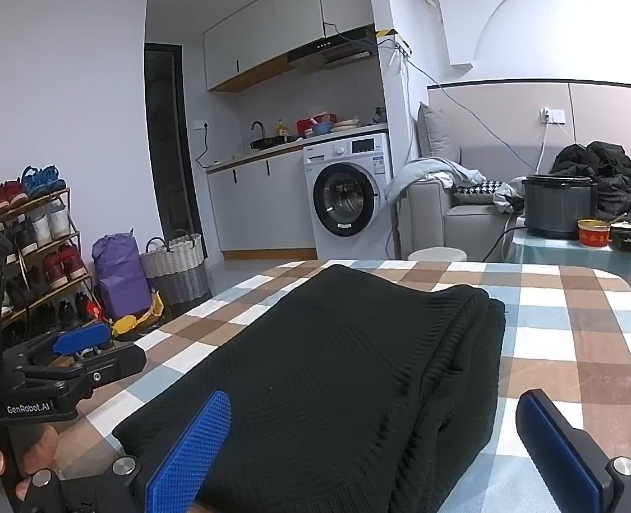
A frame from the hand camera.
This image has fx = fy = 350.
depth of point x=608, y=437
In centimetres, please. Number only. 14.9
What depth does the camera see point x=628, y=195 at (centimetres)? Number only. 96.9
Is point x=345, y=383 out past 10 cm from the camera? yep
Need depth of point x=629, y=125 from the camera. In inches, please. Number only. 59.4
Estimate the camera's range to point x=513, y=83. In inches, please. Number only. 76.8
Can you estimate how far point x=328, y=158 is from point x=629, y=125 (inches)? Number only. 85.9
